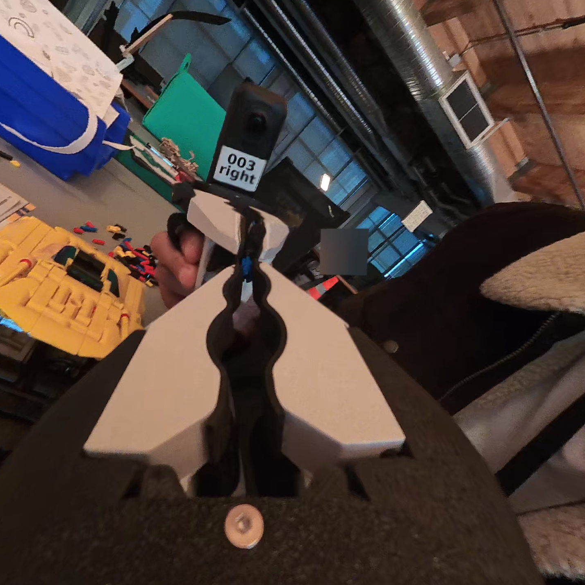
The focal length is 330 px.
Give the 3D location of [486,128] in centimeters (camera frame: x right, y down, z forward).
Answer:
(197.9, -170.8, 376.6)

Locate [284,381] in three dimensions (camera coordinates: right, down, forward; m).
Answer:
(-0.003, 0.021, 0.079)

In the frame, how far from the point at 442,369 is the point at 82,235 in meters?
0.42

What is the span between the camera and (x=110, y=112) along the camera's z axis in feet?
1.71

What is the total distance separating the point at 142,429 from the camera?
6.4 cm

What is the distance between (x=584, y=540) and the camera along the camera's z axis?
0.22m

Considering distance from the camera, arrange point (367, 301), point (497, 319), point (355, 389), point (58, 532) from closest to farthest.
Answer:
1. point (58, 532)
2. point (355, 389)
3. point (497, 319)
4. point (367, 301)

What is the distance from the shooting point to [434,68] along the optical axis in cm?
343.6

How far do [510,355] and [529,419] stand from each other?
0.05 metres

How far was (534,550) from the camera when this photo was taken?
23.0cm

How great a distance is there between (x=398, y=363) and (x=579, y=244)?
18.3 cm

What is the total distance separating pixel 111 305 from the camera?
0.665ft

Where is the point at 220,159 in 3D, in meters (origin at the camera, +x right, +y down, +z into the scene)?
(-0.063, -0.112, 0.273)

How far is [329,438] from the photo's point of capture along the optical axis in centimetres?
6.7

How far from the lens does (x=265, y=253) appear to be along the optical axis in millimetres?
158

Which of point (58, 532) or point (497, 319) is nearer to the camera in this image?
point (58, 532)

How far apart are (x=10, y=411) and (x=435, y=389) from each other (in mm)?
339

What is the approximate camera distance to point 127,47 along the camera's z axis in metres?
1.17

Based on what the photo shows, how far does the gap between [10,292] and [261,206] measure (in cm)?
17.5

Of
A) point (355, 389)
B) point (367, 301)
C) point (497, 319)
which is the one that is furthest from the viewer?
point (367, 301)

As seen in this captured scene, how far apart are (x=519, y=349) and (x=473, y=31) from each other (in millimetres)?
4762

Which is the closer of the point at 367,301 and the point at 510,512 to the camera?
the point at 510,512
